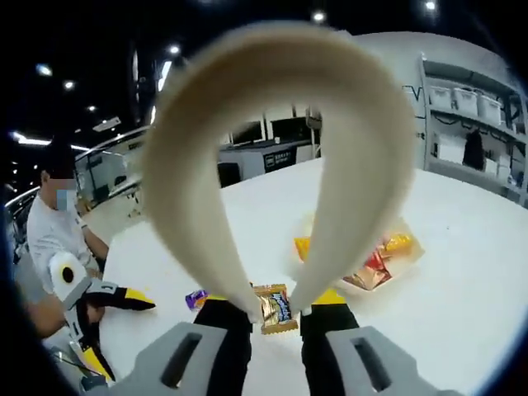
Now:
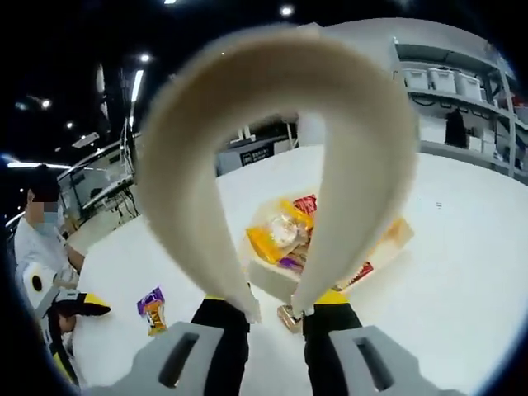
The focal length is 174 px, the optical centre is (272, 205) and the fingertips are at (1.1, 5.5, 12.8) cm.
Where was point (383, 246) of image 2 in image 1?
[395, 262]
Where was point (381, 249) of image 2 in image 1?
[394, 265]
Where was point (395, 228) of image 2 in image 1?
[408, 247]
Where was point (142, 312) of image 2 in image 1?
[192, 305]
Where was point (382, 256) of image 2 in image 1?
[395, 271]
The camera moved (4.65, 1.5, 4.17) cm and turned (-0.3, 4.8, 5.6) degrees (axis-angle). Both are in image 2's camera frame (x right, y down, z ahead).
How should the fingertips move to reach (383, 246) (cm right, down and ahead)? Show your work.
In image 1: (395, 262)
Lens distortion: too large to triangulate
Estimated depth ≈ 16.9 cm
Right of the camera ≈ 12.8 cm
Down from the camera ≈ 4.8 cm
From the fingertips = (right, down, depth) - fingertips = (12.8, 4.8, 16.9) - (1.1, 5.5, 12.8) = (11.7, -0.7, 4.1) cm
Between the fingers? no
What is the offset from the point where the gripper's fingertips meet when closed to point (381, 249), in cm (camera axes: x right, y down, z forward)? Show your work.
In image 1: (394, 265)
Lens distortion: too large to triangulate
Estimated depth ≈ 16.8 cm
Right of the camera ≈ 12.5 cm
Down from the camera ≈ 5.1 cm
From the fingertips = (right, down, depth) - fingertips = (12.5, 5.1, 16.8) - (1.1, 5.5, 12.8) = (11.4, -0.4, 4.0) cm
Between the fingers? no
